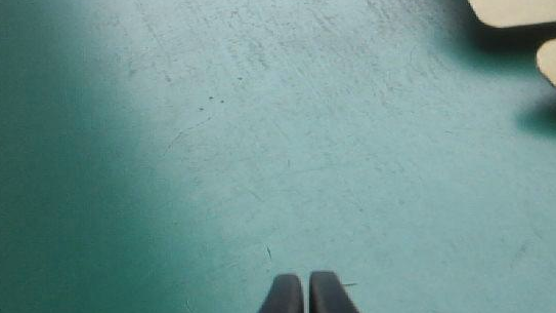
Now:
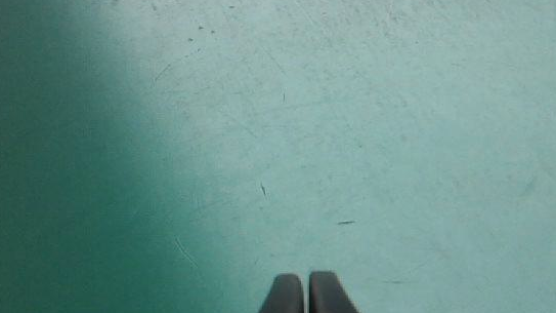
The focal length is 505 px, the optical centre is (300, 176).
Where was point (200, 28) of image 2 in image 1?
[210, 98]
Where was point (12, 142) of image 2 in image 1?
[33, 207]
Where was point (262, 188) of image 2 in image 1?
[268, 251]
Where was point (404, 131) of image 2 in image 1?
[402, 196]
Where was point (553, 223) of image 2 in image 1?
[545, 285]
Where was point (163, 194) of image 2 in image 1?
[174, 257]
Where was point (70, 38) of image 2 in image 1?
[89, 108]
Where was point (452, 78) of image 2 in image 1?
[446, 145]
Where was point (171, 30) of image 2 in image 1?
[183, 100]
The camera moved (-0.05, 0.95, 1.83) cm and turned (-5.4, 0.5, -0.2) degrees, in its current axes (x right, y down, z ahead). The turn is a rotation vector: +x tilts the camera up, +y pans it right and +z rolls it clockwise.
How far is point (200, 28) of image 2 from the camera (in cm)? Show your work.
Same point in image 1: (210, 98)
Lens distortion: small
Without the rotation = (210, 98) rotated by (5.4, -0.5, 0.2) degrees = (204, 48)
Parallax in y = 48 - 28 = 20 px
Pixels from centre = 48 - 176 = -128 px
Depth = (focal length × move down - pixels from centre × move ahead) / parallax = (505 × 0.95 - (-128) × 1.83) / 20 = (479.75 - (-234.24)) / 20 = 713.99 / 20 = 35.7 cm
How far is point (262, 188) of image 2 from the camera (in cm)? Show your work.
Same point in image 1: (268, 251)
Lens distortion: small
Without the rotation = (268, 251) rotated by (5.4, -0.5, 0.2) degrees = (264, 203)
Parallax in y = 203 - 188 = 15 px
Pixels from centre = 203 - 176 = 27 px
Depth = (focal length × move down - pixels from centre × move ahead) / parallax = (505 × 0.95 - 27 × 1.83) / 15 = (479.75 - 49.41) / 15 = 430.34 / 15 = 28.7 cm
